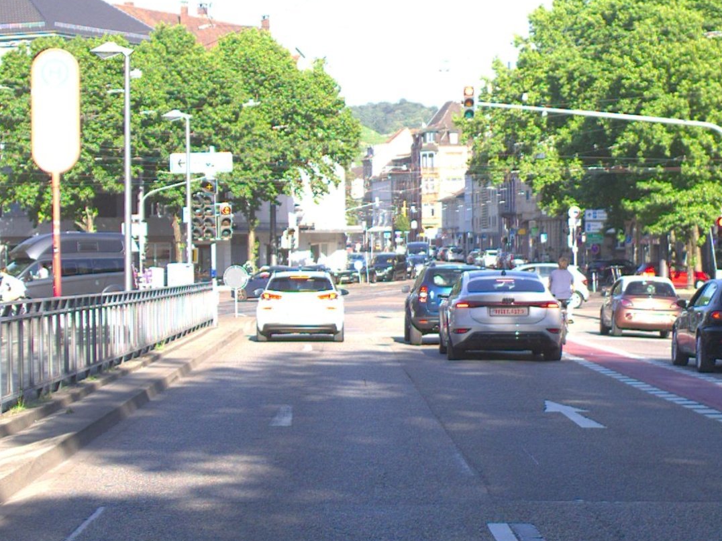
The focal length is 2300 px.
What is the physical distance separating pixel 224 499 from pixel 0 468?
5.75ft

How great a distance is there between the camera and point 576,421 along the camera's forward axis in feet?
77.6

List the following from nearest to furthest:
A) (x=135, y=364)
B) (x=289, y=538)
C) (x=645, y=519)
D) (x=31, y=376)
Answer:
(x=289, y=538) → (x=645, y=519) → (x=31, y=376) → (x=135, y=364)

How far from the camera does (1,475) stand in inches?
605

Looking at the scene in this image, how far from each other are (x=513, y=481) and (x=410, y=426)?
596 cm

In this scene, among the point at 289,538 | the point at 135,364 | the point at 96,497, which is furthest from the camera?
the point at 135,364

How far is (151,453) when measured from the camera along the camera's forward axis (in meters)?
19.2

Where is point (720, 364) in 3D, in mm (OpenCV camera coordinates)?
(5354, 1385, 34236)

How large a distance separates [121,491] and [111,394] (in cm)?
962

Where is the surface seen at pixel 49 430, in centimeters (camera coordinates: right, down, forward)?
(-272, 139, 2011)

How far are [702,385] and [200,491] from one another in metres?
15.9

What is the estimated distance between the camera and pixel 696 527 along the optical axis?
540 inches

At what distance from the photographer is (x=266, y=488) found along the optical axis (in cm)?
1601

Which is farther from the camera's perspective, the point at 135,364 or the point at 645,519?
the point at 135,364

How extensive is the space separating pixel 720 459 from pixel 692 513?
4.32 meters

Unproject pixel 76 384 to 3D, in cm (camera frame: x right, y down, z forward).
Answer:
(-295, 118, 2386)

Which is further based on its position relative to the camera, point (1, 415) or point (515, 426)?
point (515, 426)

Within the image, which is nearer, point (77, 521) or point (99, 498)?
point (77, 521)

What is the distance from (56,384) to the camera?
73.0 ft

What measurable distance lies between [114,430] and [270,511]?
661cm

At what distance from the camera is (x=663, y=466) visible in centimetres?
1804

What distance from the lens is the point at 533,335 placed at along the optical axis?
3719 cm

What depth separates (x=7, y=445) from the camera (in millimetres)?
17977
